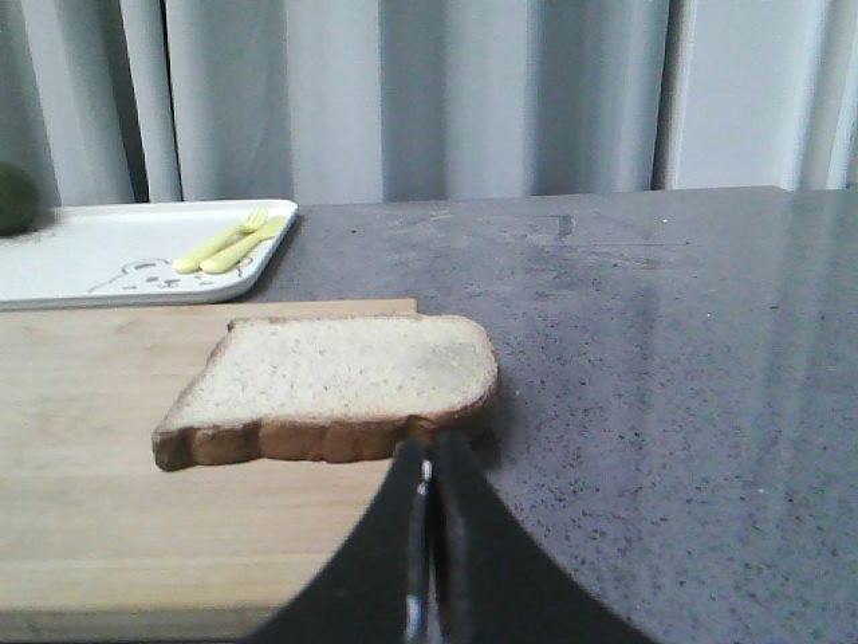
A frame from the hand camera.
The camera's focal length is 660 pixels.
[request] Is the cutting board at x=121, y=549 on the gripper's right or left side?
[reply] Left
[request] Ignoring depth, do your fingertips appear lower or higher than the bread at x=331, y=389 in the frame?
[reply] Lower
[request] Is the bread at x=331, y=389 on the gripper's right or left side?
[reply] Left
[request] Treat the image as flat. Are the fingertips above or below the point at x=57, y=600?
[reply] Above
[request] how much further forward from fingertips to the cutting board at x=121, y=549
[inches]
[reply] 3.3 inches
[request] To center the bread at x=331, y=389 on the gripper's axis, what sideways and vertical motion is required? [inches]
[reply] 1.7 inches to the left, then 2.5 inches down
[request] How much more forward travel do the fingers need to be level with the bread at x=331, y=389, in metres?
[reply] 0.156 metres
